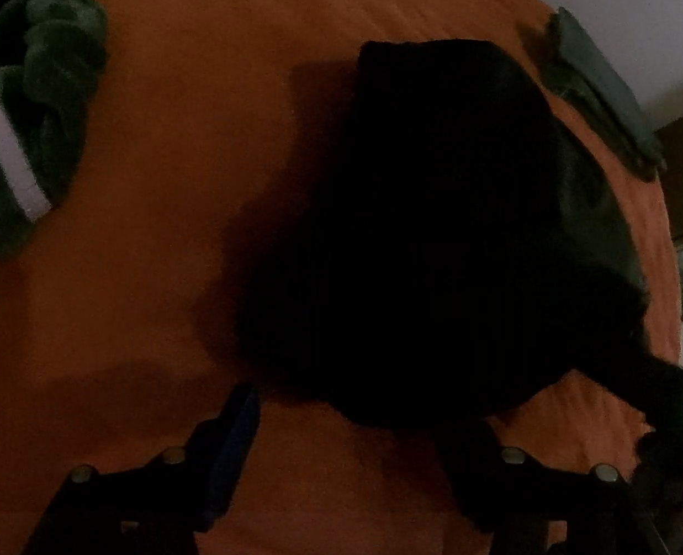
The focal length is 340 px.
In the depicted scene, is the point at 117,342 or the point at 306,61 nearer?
the point at 117,342

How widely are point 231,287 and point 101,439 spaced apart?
10.9 centimetres

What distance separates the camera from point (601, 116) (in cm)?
41.4

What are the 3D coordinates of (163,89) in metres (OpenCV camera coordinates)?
(-0.116, -0.126, 0.177)

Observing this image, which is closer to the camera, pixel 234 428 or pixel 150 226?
pixel 234 428

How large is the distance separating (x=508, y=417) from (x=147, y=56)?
0.38m

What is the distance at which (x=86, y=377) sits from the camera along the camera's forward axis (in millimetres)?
131

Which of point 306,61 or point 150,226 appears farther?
point 306,61

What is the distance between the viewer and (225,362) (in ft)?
0.53

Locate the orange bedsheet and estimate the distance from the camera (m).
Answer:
(153, 257), 0.158 m

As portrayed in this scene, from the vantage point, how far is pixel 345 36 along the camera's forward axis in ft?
0.82

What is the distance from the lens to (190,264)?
165mm

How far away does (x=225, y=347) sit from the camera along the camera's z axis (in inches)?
6.40

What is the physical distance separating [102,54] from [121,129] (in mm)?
79

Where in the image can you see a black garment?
(435, 234)

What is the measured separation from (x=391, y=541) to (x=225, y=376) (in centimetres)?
14.4

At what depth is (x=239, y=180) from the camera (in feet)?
0.61

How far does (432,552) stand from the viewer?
0.545ft

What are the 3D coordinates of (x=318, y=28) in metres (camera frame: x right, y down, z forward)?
(-0.020, -0.219, 0.240)
